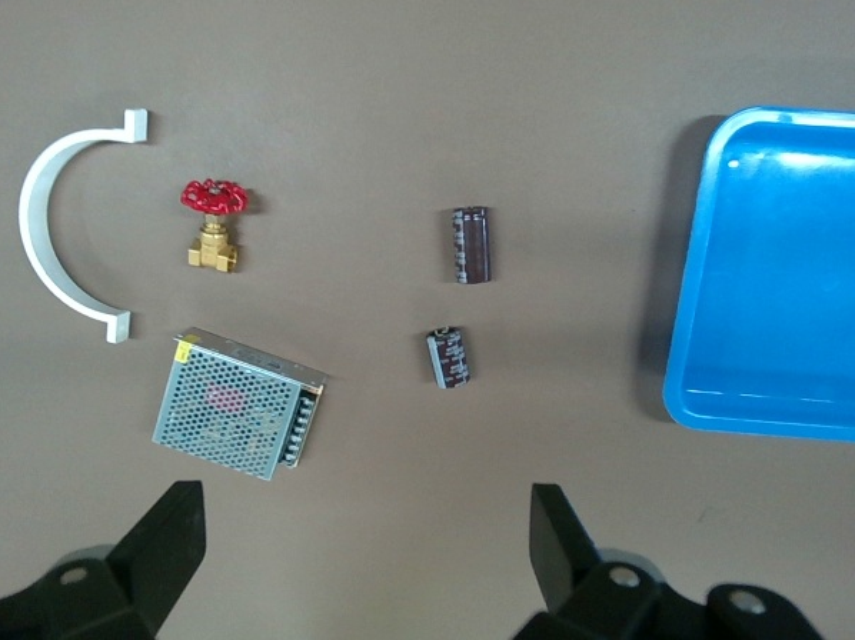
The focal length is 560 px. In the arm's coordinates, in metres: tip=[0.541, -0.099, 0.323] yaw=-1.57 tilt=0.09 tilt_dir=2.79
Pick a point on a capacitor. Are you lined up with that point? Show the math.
Capacitor: pixel (446, 347)
Going straight down, the gripper lands at: (402, 309)
Offset right in the image: about 0.038 m
Offset up in the image: about -0.028 m
Image right, in the arm's axes = (cos(yaw), sin(yaw)) = (cos(-1.57), sin(-1.57)) = (0.001, -1.000)
Image up, in the arm's axes = (-sin(yaw), cos(yaw)) = (1.000, 0.001)
Move = offset right * image right + offset up * image up = 0.038 * (0.001, -1.000) + (-0.028) * (1.000, 0.001) = (-0.028, -0.038) m
Goal = tip + move = (0.541, -0.099) + (-0.028, -0.038) = (0.513, -0.137) m
Distance to move = sqrt((-0.028)^2 + (-0.038)^2) = 0.047 m
Lined up (within 0.02 m)? 0.047 >= 0.02, so no
